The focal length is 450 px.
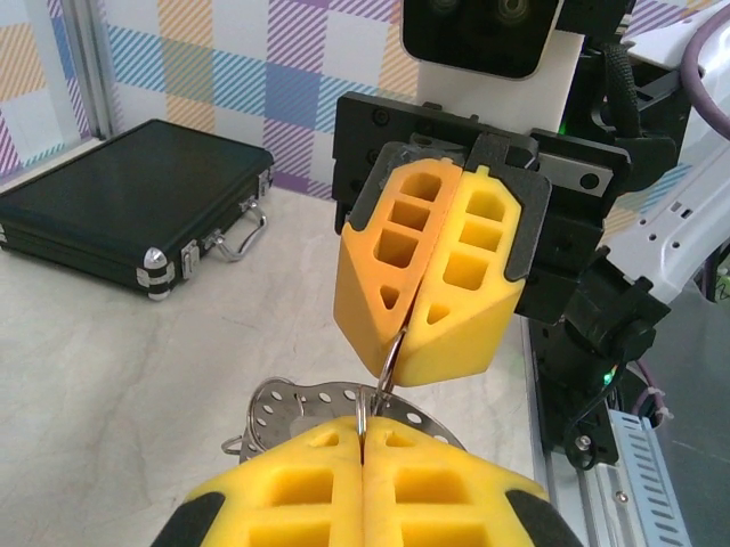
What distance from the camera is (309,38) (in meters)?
0.654

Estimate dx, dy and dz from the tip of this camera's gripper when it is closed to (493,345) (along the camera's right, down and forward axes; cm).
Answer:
(3.6, -1.6, 2.8)

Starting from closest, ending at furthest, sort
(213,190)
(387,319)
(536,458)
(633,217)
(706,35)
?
1. (387,319)
2. (706,35)
3. (536,458)
4. (213,190)
5. (633,217)

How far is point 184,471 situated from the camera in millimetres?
348

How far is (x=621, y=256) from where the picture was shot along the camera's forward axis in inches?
15.59

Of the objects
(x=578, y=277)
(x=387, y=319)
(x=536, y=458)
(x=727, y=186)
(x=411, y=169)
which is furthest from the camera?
(x=536, y=458)

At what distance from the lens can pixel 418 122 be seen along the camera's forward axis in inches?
5.99

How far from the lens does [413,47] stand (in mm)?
140

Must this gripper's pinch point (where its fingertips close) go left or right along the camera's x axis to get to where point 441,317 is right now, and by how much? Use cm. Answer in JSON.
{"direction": "right", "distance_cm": 2.0}

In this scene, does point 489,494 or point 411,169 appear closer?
point 489,494

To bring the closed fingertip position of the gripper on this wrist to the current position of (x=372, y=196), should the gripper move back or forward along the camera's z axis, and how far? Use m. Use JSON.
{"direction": "forward", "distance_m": 0.038}

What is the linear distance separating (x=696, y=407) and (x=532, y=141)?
50.9 centimetres

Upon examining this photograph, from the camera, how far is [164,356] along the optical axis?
42.9cm

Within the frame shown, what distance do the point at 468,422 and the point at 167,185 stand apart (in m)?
0.437

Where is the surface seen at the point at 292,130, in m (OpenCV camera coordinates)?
(-0.109, -0.239, 0.740)

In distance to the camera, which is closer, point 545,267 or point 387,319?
point 387,319

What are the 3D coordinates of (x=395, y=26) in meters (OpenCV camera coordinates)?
(0.051, -0.347, 0.621)

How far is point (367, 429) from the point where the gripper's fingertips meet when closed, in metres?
0.012

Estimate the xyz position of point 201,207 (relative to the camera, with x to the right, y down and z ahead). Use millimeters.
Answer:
(-183, -78, 521)

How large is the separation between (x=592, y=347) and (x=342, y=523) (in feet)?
1.379

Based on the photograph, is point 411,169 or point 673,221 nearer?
point 411,169

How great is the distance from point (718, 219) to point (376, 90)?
18.70 inches

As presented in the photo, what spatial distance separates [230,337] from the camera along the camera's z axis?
1.507 ft

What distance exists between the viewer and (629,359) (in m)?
0.401

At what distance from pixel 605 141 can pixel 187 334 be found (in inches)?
15.64

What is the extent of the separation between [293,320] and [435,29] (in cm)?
39.3

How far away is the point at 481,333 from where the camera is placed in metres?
0.114
